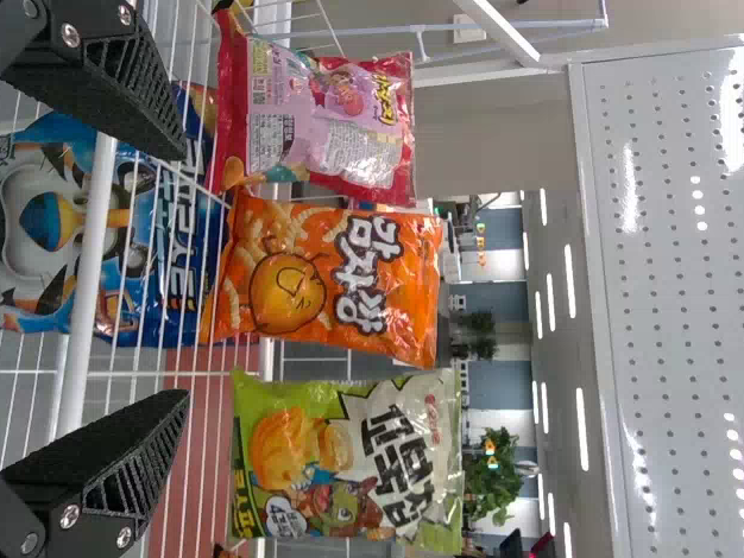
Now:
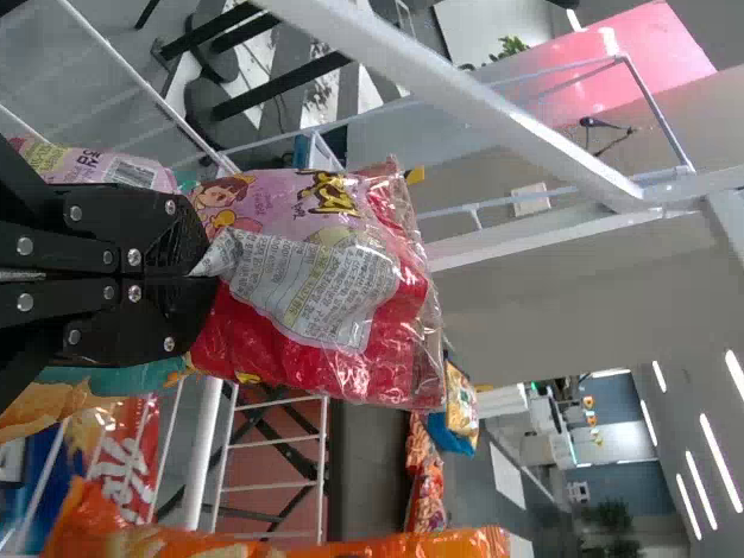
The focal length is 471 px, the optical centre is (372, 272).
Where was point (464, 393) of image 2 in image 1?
hidden
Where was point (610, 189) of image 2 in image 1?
[521, 51]
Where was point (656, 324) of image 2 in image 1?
[547, 159]
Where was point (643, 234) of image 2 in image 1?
[555, 79]
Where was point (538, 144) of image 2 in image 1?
[492, 23]
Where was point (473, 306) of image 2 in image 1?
hidden
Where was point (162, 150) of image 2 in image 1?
out of view
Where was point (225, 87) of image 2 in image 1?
out of view
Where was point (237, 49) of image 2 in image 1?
out of view
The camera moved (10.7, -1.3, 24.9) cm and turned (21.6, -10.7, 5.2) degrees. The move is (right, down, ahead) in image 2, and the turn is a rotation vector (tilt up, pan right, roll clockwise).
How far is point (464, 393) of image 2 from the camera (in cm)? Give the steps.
Match in image 1: hidden, so can't triangulate
Depth by eye ≈ 130.5 cm
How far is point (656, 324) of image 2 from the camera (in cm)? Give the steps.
Match in image 1: (547, 159)
Lens distortion: small
Without the rotation = (547, 159) rotated by (-21.6, 10.7, -5.2) degrees = (647, 317)
Parallax in x = 647 − 656 = -9 px, too small to triangulate
Depth by eye ≈ 154.4 cm
